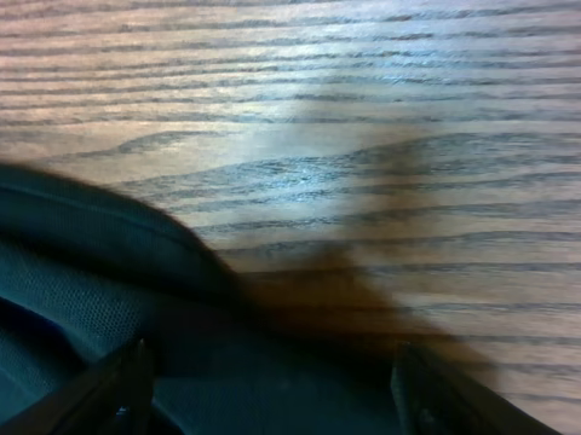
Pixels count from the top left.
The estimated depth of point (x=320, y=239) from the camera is twelve centimetres.
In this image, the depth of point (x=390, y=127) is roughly eleven centimetres.
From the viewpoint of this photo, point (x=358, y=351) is twelve centimetres away.
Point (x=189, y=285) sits twelve centimetres from the camera.
